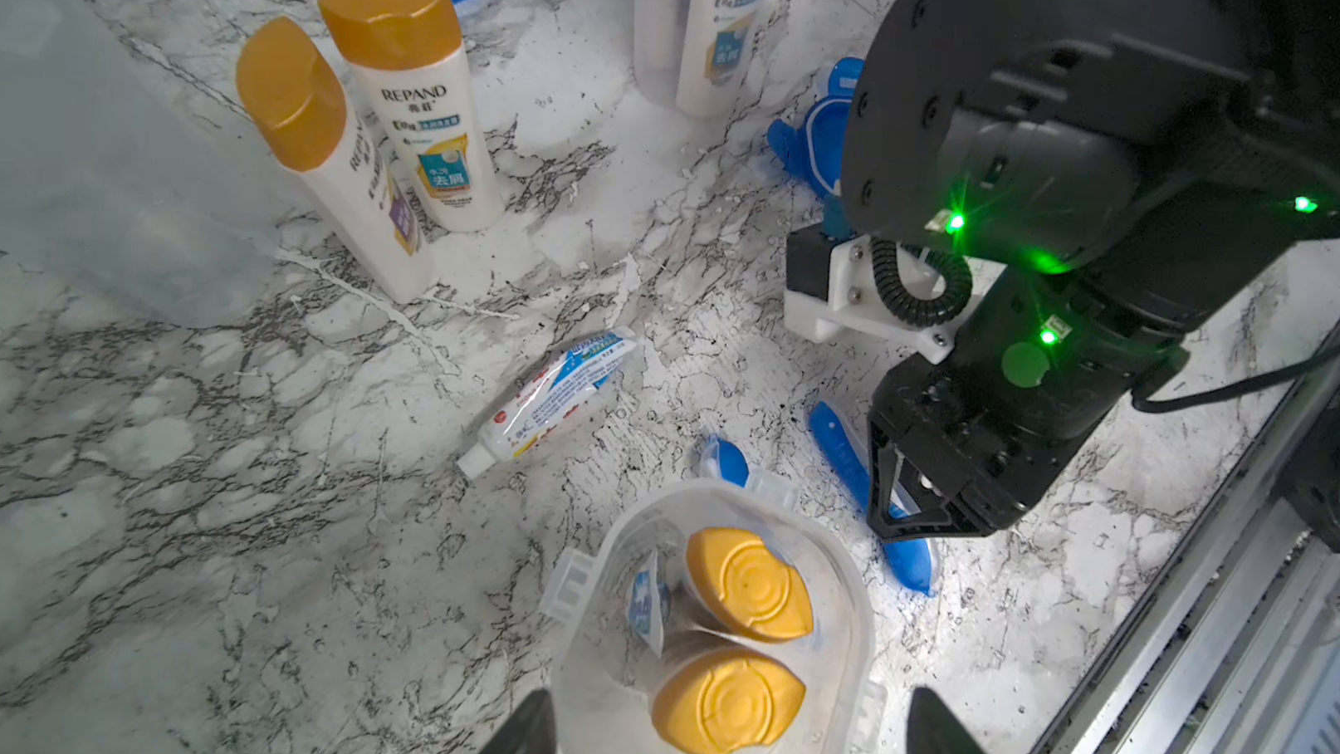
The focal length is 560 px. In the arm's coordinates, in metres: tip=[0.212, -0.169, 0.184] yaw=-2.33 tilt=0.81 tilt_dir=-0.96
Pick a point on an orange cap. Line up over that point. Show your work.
Orange cap: at (290, 90)
Spot straight below the gripper: (677, 674)
Gap right in the image ≈ -0.123 m
Gap up in the image ≈ 0.156 m
Image right, in the arm's axes = (cos(yaw), sin(yaw)) = (cos(-2.33), sin(-2.33)) = (-0.688, -0.725)
Image up, in the arm's axes = (-sin(yaw), cos(yaw)) = (0.725, -0.688)
Move = gap right × image right + gap up × image up = -0.123 × (-0.688, -0.725) + 0.156 × (0.725, -0.688) = (0.198, -0.018) m
Target = tip + move = (0.212, -0.169) + (0.198, -0.018) = (0.410, -0.187) m
Distance to move = √(0.198² + (-0.018)²) = 0.199 m
Lined up to begin with (within 0.02 m)? 0.199 ≥ 0.02, so no
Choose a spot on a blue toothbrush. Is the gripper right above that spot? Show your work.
Blue toothbrush: at (910, 558)
Spot straight below the gripper: (677, 674)
Gap right in the image ≈ 0.129 m
Gap up in the image ≈ 0.036 m
Image right, in the arm's axes = (cos(yaw), sin(yaw)) = (cos(-2.33), sin(-2.33)) = (-0.688, -0.725)
Image up, in the arm's axes = (-sin(yaw), cos(yaw)) = (0.725, -0.688)
Move = gap right × image right + gap up × image up = 0.129 × (-0.688, -0.725) + 0.036 × (0.725, -0.688) = (-0.063, -0.118) m
Target = tip + move = (0.212, -0.169) + (-0.063, -0.118) = (0.149, -0.287) m
Distance to move = √((-0.063)² + (-0.118)²) = 0.134 m
Lined up (within 0.02 m)? 0.134 ≥ 0.02, so no
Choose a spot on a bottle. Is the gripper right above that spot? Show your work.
Bottle: at (389, 14)
Spot straight below the gripper: (677, 674)
Gap right in the image ≈ -0.101 m
Gap up in the image ≈ 0.191 m
Image right, in the arm's axes = (cos(yaw), sin(yaw)) = (cos(-2.33), sin(-2.33)) = (-0.688, -0.725)
Image up, in the arm's axes = (-sin(yaw), cos(yaw)) = (0.725, -0.688)
Move = gap right × image right + gap up × image up = -0.101 × (-0.688, -0.725) + 0.191 × (0.725, -0.688) = (0.208, -0.058) m
Target = tip + move = (0.212, -0.169) + (0.208, -0.058) = (0.420, -0.227) m
Distance to move = √(0.208² + (-0.058)²) = 0.216 m
Lined up (within 0.02 m)? 0.216 ≥ 0.02, so no
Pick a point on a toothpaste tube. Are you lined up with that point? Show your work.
Toothpaste tube: at (566, 381)
Spot straight below the gripper: (677, 674)
Gap right in the image ≈ -0.042 m
Gap up in the image ≈ 0.109 m
Image right, in the arm's axes = (cos(yaw), sin(yaw)) = (cos(-2.33), sin(-2.33)) = (-0.688, -0.725)
Image up, in the arm's axes = (-sin(yaw), cos(yaw)) = (0.725, -0.688)
Move = gap right × image right + gap up × image up = -0.042 × (-0.688, -0.725) + 0.109 × (0.725, -0.688) = (0.108, -0.045) m
Target = tip + move = (0.212, -0.169) + (0.108, -0.045) = (0.320, -0.214) m
Distance to move = √(0.108² + (-0.045)²) = 0.117 m
Lined up (within 0.02 m)? 0.117 ≥ 0.02, so no
